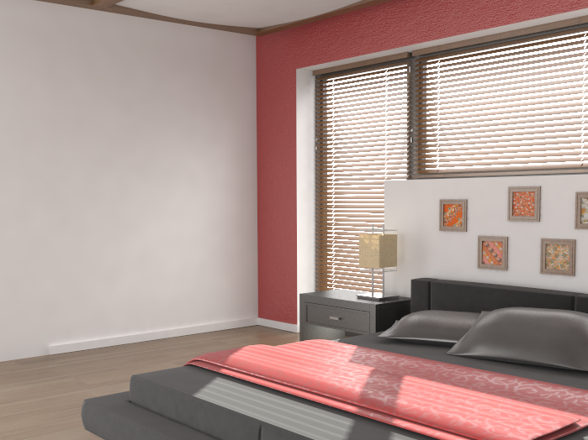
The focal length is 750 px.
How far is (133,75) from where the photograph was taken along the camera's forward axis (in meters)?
5.54

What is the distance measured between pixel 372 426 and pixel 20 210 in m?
3.32

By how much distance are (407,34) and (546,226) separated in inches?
65.3

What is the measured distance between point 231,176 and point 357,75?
1306 millimetres

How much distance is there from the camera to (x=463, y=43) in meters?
4.98

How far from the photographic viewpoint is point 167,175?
5751mm

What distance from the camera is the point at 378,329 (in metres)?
4.68

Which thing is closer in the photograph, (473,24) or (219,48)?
(473,24)

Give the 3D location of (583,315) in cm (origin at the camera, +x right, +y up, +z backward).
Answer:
(132, -44, -351)

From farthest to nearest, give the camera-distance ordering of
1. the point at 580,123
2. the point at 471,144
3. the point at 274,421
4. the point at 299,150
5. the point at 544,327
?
the point at 299,150 > the point at 471,144 > the point at 580,123 > the point at 544,327 > the point at 274,421

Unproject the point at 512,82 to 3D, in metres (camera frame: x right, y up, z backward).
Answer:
(1.34, 0.85, -4.75)

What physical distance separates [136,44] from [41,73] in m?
0.80

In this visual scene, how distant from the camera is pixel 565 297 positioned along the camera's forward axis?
13.2ft

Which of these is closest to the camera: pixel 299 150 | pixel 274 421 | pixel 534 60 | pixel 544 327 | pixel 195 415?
pixel 274 421

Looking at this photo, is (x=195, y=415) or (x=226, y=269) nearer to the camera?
(x=195, y=415)

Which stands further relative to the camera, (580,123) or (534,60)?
(534,60)

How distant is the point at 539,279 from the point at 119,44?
3321 millimetres

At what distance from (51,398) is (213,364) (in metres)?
1.18

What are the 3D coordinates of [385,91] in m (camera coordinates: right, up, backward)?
(0.66, 0.92, -5.49)

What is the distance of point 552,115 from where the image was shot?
4627 mm

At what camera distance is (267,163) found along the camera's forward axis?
6.24 metres

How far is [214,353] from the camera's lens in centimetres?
349

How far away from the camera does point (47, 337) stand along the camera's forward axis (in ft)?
16.7
